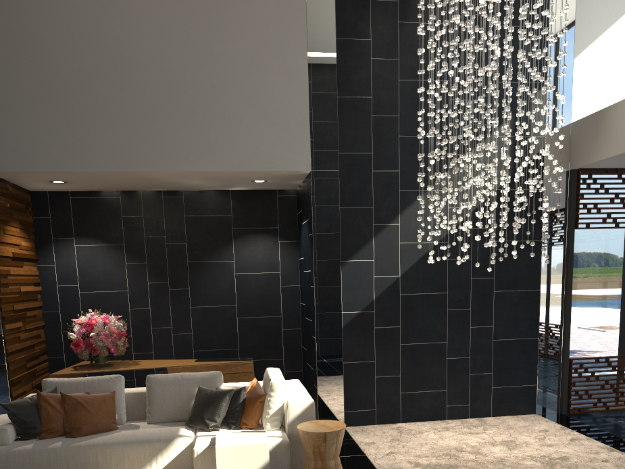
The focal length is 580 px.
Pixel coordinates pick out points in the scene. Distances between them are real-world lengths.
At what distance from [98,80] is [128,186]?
1.28 m

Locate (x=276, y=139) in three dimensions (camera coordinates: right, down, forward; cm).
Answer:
(-37, -94, 642)

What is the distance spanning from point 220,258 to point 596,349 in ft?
15.5

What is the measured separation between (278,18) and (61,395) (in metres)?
4.23

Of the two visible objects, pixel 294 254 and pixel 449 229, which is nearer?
pixel 449 229

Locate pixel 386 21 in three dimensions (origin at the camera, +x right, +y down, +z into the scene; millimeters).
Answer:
(761, -2125, 6667)

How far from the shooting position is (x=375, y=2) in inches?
262

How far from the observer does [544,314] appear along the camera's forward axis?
6.72 meters

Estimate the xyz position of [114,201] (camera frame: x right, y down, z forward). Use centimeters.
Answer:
(-240, -38, 739)

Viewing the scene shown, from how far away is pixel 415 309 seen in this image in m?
6.50

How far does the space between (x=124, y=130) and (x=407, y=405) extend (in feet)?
13.6

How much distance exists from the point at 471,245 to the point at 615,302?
6.32 feet

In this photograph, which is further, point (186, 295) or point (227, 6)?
point (186, 295)

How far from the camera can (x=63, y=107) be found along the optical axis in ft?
20.2

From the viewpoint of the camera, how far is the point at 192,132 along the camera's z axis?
6.30 metres

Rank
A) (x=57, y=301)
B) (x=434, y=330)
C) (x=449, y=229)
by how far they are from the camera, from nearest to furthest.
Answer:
(x=449, y=229)
(x=434, y=330)
(x=57, y=301)

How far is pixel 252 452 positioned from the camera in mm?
4170

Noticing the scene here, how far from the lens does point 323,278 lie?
6.38 meters

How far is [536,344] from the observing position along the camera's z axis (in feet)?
21.9

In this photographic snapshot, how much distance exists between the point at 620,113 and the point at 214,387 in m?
4.72

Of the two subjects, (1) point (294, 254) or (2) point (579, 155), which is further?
(1) point (294, 254)

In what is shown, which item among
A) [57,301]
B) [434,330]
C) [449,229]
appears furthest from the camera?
[57,301]

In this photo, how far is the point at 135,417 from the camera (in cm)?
525
